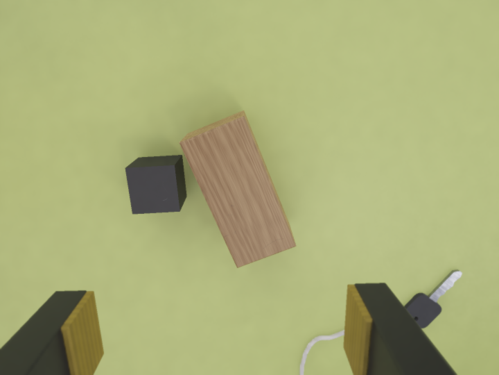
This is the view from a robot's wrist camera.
sideways offset of the key at (429, 303) from fingertips ... Right 14.6 cm
sideways offset of point (448, 48) from fingertips ... Right 13.3 cm
sideways offset of the cube at (156, 184) from fingertips ... Left 4.6 cm
